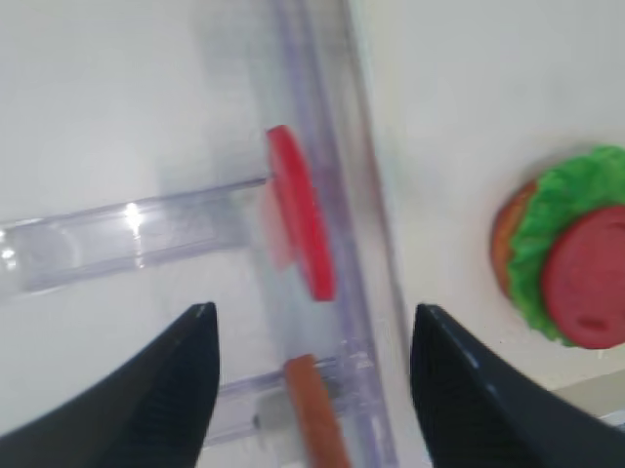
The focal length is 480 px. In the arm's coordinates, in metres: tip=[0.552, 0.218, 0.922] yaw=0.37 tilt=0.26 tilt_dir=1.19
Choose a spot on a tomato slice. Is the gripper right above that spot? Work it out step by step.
Tomato slice: pixel (582, 280)
Going straight down, the gripper lands at: (277, 240)
Error right in the picture ≈ 0.170 m
Error up in the picture ≈ -0.036 m
Picture right, in the arm's axes = (cos(yaw), sin(yaw)) = (cos(0.37), sin(0.37)) = (0.932, 0.362)
Picture up, in the arm's axes = (-sin(yaw), cos(yaw)) = (-0.362, 0.932)
Move = error right · picture right + error up · picture up = 0.170 · (0.932, 0.362) + (-0.036) · (-0.362, 0.932) = (0.171, 0.028) m
Goal = tip + move = (0.552, 0.218) + (0.171, 0.028) = (0.723, 0.246) m
Length of the move = √(0.171² + 0.028²) = 0.173 m
Lined up (within 0.02 m)? 0.173 ≥ 0.02, so no
